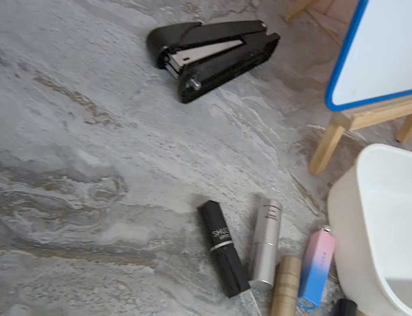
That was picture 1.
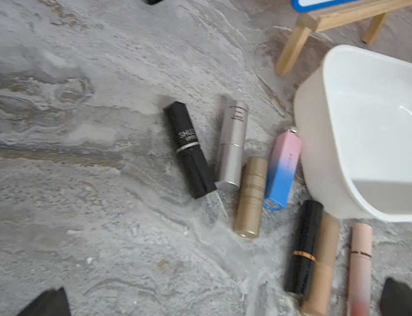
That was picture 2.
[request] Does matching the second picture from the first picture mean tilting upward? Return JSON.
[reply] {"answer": "no"}
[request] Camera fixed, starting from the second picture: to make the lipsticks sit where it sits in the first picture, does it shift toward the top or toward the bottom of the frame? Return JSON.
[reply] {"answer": "toward the bottom"}
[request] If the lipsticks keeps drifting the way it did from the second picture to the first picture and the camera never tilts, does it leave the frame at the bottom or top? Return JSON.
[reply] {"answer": "bottom"}
